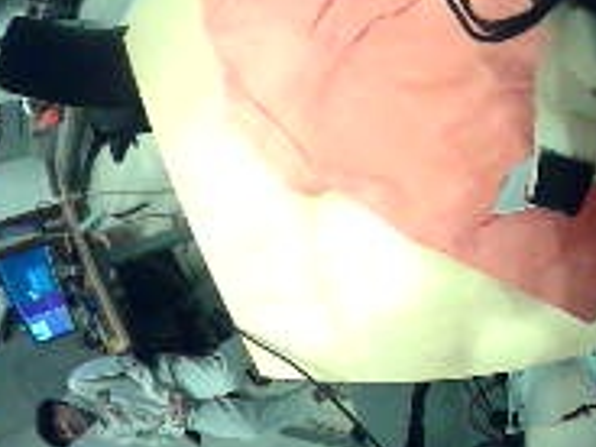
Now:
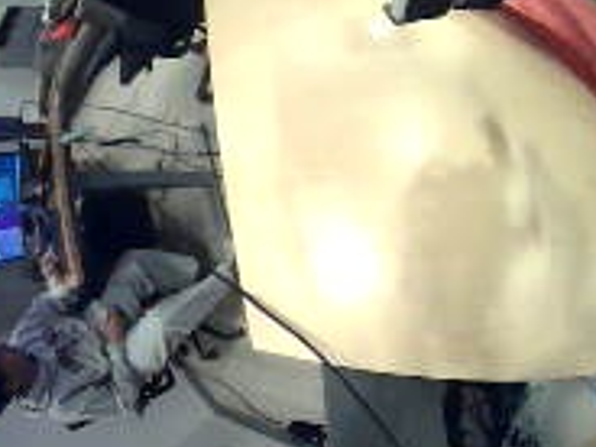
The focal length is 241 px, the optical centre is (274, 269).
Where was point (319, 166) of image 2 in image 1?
[256, 234]
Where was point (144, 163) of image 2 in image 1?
[160, 226]
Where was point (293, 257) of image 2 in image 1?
[263, 303]
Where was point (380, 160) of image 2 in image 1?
[293, 219]
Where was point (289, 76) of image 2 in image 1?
[215, 165]
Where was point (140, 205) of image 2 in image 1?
[168, 261]
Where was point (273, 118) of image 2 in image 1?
[216, 202]
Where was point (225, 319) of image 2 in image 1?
hidden
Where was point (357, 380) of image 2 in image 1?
[371, 383]
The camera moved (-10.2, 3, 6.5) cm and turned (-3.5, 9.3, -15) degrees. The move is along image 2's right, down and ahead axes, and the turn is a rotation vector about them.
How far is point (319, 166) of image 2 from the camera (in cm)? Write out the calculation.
Match in image 1: (256, 234)
Lens distortion: small
With the camera's turn undone = (256, 234) rotated by (3.5, -9.3, 15) degrees = (228, 209)
Parallax in x = 228 - 319 = -91 px
Pixels from centre = 228 - 274 = -46 px
Depth = (focal length × move right - pixels from centre × move ahead) / parallax = (241 × (-10.2) - (-46) × 6.5) / (-91) = (-2458.2 - (-299)) / (-91) = -2159.2 / (-91) = 23.7 cm
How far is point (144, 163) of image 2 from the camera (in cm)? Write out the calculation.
Match in image 1: (160, 226)
Lens distortion: too large to triangulate
Estimated depth ≈ 167.9 cm
